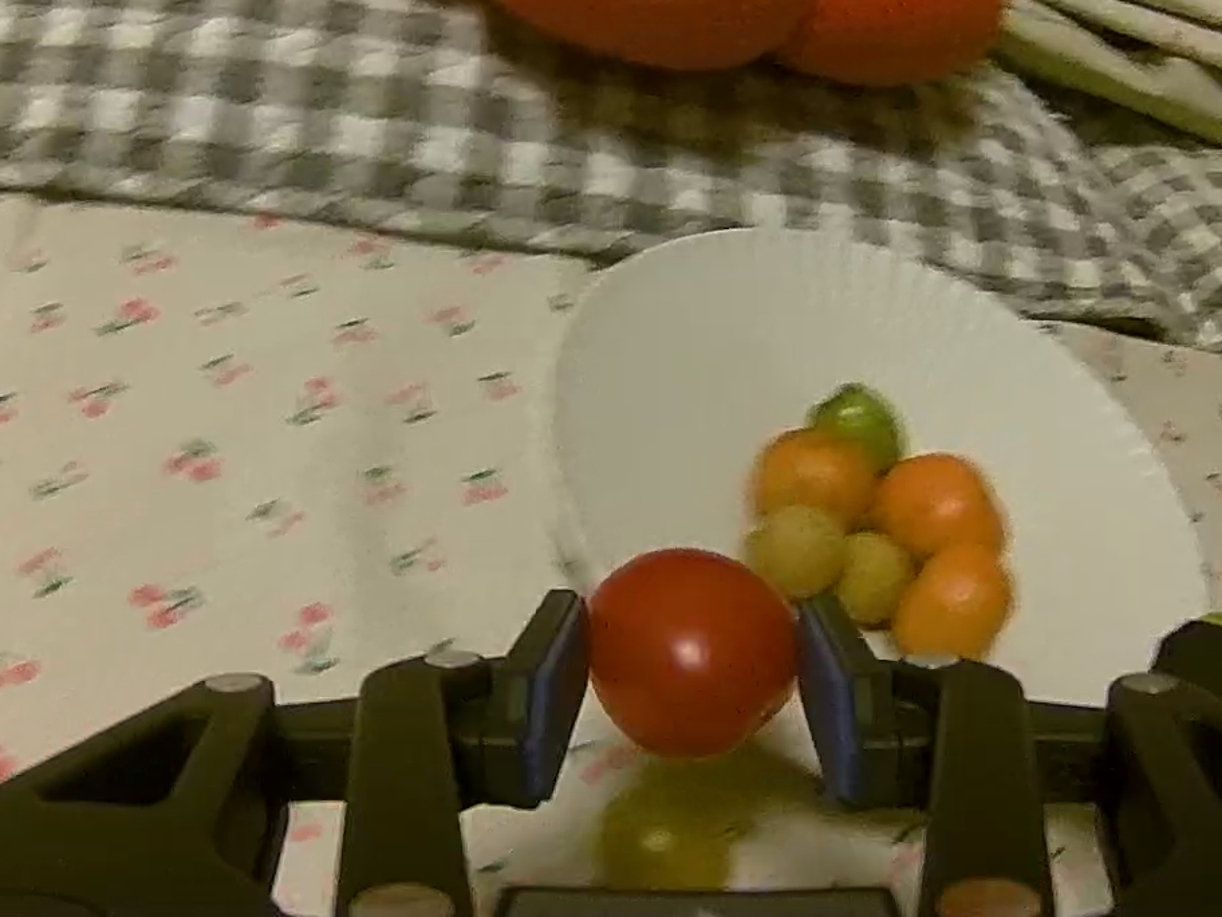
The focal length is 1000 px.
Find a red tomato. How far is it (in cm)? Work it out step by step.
Position in the image: (692, 648)
Endpoints: (689, 549), (699, 758)
Size in pixels = sqrt((699 - 689)**2 + (758 - 549)**2) = 209 px
Real size ~ 3.4 cm
Depth = focal length * real size / size in pixels = 1000 * 3.4 / 209 = 16.3 cm
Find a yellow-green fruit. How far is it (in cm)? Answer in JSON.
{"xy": [662, 835], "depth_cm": 20.3}
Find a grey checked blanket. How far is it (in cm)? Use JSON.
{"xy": [106, 18], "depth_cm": 30.6}
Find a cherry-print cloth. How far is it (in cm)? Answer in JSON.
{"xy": [39, 447], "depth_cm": 24.1}
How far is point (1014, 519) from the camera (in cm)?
32.2
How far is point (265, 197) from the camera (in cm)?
32.4
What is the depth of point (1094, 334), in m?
0.407
